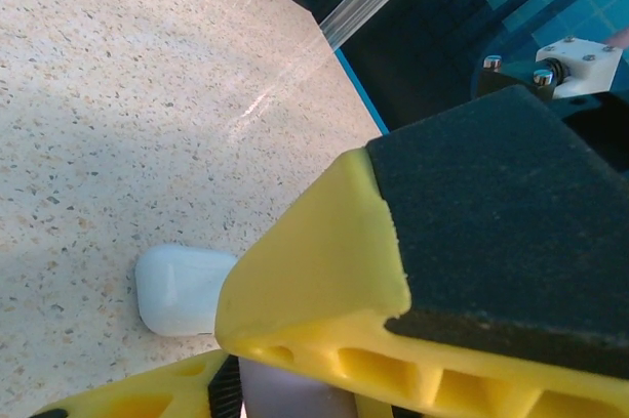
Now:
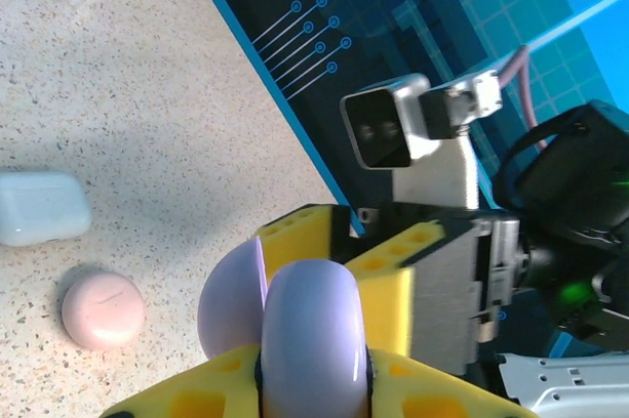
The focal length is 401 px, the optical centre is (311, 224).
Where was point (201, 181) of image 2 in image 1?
hidden
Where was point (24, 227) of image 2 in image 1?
[179, 313]
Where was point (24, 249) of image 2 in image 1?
[171, 340]
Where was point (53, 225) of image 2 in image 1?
[210, 315]
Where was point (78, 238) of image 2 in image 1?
hidden
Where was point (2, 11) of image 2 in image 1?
[199, 99]
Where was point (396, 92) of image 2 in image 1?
moved
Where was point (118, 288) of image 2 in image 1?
hidden
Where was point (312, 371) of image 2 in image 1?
moved
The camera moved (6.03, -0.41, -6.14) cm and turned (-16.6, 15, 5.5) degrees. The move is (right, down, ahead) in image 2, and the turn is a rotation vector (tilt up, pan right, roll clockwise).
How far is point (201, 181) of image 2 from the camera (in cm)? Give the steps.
Match in image 1: hidden, so can't triangulate
Estimated depth: about 39.8 cm
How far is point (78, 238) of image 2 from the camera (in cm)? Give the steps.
Match in image 1: hidden, so can't triangulate
Estimated depth: about 26.7 cm
